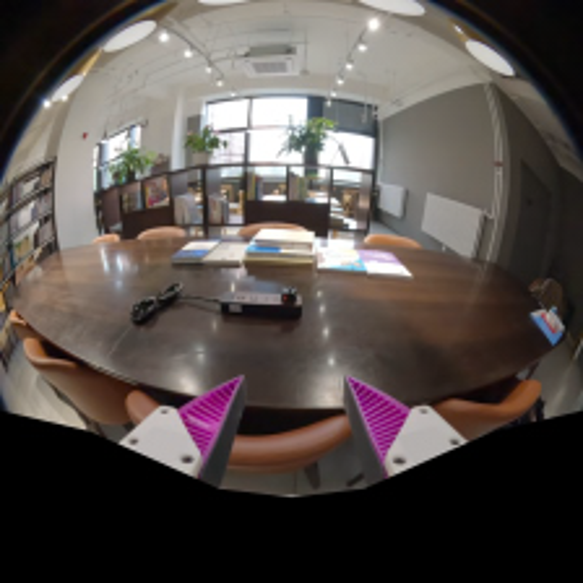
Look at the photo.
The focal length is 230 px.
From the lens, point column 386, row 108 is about 408 centimetres away.
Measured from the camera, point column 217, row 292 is 69 centimetres away.
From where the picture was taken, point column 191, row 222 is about 214 centimetres away.
